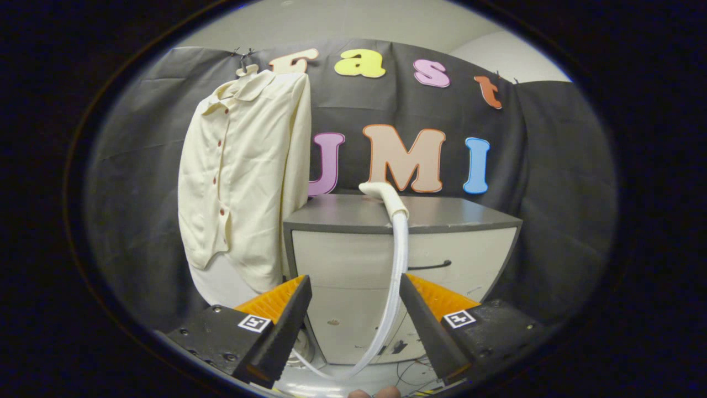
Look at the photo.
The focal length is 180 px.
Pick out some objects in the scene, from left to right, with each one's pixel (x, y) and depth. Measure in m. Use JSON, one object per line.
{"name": "cream button shirt", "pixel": [244, 166], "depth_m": 0.310}
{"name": "purple letter U", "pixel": [329, 143], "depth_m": 0.658}
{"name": "gray drawer cabinet", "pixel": [344, 243], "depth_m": 0.310}
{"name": "white steamer hose", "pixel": [398, 214], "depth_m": 0.287}
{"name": "blue letter I", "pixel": [476, 183], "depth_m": 0.713}

